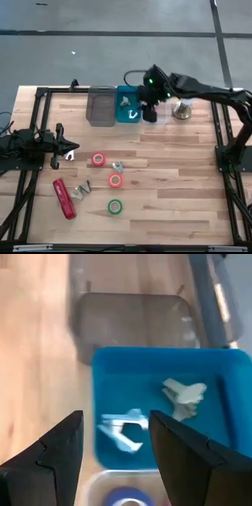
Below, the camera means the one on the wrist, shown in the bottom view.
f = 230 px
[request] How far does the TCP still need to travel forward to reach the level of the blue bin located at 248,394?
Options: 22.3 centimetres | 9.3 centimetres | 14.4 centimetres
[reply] 14.4 centimetres
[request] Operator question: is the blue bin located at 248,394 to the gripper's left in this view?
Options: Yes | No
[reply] No
